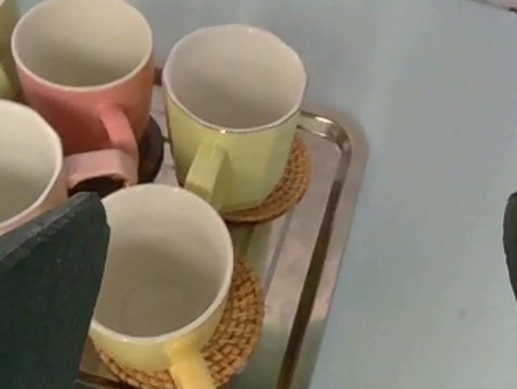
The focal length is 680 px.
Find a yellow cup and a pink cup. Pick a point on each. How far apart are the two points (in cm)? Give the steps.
Yellow cup: at (233, 77), depth ≈ 42.5 cm
Pink cup: at (84, 34), depth ≈ 43.3 cm
Offset across the image ≈ 10.0 cm
Depth offset = 43.3 − 42.5 = 0.8 cm
Straight-line distance = √(offset across the image² + depth offset²) = √(10.0² + 0.8²) = 10.0 cm
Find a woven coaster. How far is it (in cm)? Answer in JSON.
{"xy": [229, 348], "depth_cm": 41.2}
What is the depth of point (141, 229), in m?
0.362
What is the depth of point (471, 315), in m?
0.459
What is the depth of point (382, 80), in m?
0.581
